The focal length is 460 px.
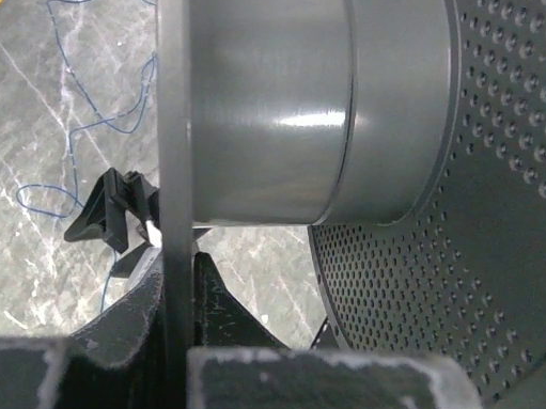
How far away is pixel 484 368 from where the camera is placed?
0.101 metres

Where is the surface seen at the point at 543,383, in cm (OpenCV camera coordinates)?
(4.8, 3.2, 8.9)

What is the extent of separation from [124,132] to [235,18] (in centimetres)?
48.1

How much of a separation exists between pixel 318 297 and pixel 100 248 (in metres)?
0.292

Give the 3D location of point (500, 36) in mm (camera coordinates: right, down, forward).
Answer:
(45, -34, 99)

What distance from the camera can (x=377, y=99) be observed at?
4.23 inches

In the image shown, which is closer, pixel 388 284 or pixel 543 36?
pixel 543 36

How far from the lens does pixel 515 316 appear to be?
9.5 centimetres

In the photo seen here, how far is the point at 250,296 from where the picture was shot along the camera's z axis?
577mm

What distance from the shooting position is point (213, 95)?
0.327 ft

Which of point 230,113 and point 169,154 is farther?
point 230,113

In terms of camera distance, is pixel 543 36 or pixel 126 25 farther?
pixel 126 25

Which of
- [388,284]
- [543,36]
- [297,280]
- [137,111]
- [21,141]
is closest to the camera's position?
[543,36]

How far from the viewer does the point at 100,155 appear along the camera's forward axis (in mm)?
524

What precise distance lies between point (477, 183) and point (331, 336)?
545 millimetres

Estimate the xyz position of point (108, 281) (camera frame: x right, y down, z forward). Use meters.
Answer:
(-0.183, 0.086, 0.494)

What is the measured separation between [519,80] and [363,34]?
0.105 ft

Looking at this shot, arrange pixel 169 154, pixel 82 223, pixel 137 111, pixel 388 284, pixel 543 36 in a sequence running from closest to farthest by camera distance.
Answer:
pixel 169 154 → pixel 543 36 → pixel 388 284 → pixel 82 223 → pixel 137 111

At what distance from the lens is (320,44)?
0.104 metres

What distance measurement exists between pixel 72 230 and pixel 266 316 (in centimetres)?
26.8

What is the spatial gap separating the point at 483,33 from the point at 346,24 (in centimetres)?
2.8

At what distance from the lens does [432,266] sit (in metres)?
0.119

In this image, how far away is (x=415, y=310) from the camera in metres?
0.126
